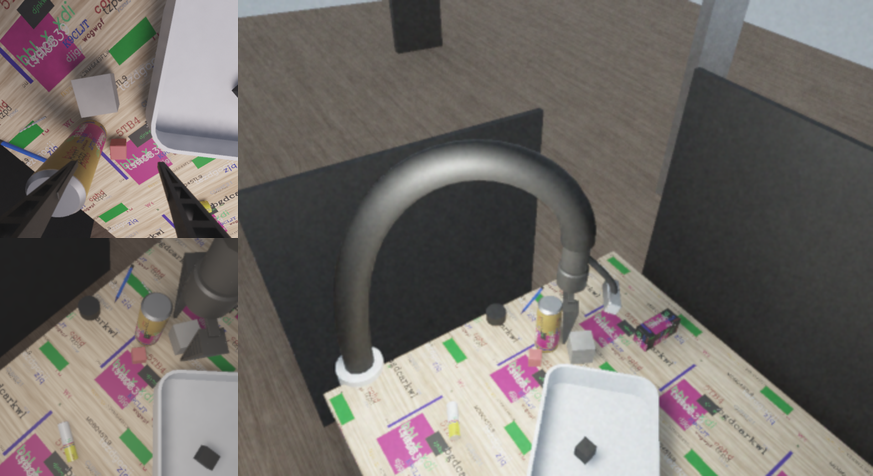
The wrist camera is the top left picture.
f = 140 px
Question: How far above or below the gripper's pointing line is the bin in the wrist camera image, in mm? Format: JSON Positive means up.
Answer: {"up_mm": 72}

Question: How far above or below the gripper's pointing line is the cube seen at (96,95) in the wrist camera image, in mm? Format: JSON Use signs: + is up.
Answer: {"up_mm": 48}

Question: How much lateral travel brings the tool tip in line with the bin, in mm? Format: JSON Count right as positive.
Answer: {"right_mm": 136}

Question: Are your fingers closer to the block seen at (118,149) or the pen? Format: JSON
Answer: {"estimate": "block"}

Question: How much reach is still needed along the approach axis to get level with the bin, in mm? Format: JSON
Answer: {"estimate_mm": 122}

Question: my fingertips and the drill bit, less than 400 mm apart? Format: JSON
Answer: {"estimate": true}

